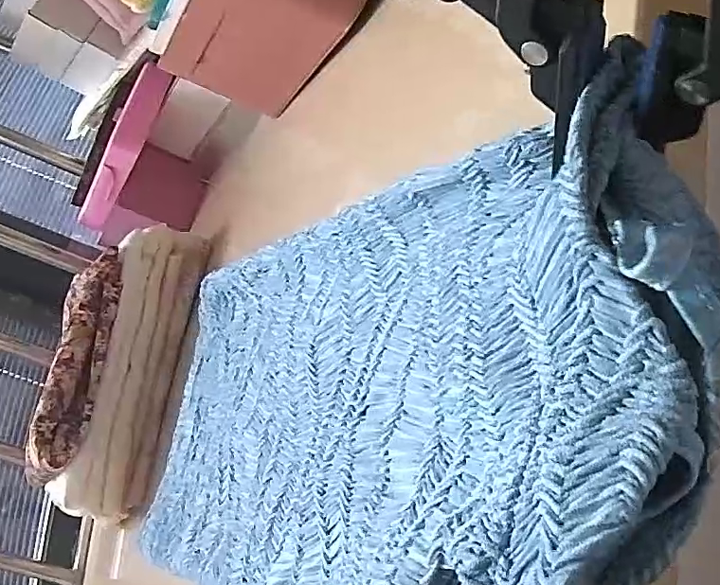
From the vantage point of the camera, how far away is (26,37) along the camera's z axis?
82.5cm

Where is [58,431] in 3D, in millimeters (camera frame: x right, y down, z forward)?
(-258, 103, 547)

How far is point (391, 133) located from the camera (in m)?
0.364

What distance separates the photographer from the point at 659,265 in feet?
0.414

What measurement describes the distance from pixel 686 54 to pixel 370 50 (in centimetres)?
36.4

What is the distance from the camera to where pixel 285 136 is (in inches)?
23.15

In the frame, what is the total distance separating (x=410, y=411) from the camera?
0.641ft

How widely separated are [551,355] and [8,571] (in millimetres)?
893

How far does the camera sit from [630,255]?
0.132 metres

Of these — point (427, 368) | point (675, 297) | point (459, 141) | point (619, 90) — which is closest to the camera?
point (675, 297)

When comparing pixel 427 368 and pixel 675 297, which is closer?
pixel 675 297

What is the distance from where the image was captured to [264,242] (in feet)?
1.653

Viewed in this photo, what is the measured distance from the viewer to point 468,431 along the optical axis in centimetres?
16.5

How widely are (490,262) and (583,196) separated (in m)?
0.045

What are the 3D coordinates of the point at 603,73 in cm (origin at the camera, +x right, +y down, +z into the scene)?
(5.5, -5.4, 15.8)

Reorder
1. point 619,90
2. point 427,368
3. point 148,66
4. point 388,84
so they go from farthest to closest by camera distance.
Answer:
point 148,66 > point 388,84 > point 427,368 > point 619,90

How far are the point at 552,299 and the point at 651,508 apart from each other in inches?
2.25

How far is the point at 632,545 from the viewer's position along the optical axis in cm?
11.1

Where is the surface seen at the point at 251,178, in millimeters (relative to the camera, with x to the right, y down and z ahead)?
(-101, -104, 636)

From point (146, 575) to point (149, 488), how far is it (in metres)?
0.091

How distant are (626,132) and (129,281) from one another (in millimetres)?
534

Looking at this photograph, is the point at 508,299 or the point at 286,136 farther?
the point at 286,136

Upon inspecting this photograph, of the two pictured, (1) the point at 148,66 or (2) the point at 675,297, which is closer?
(2) the point at 675,297
